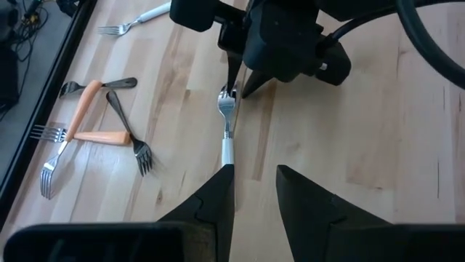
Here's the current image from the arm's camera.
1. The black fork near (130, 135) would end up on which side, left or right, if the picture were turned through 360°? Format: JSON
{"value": "left"}
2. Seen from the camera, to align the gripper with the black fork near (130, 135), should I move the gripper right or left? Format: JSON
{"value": "left"}
